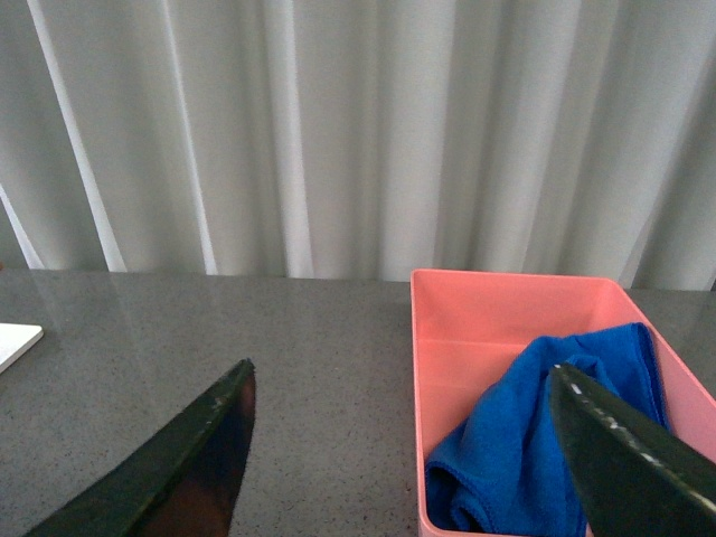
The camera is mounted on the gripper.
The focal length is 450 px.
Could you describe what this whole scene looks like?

A salmon-pink bin with a crumpled blue cloth in it sits on the right of a speckled grey surface, with pale curtains hanging behind. The corner of a flat white object shows at the left edge. Two dark, blurry gripper fingers reach in from the bottom.

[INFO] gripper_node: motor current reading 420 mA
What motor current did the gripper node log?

The gripper node logged a motor current of 420 mA.

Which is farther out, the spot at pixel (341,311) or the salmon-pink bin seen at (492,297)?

The spot at pixel (341,311).

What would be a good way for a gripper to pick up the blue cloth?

Pinch a raised fold of the cloth and lift it straight up, keeping clear of the bin's walls.

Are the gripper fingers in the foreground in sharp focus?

No, they look blurry.

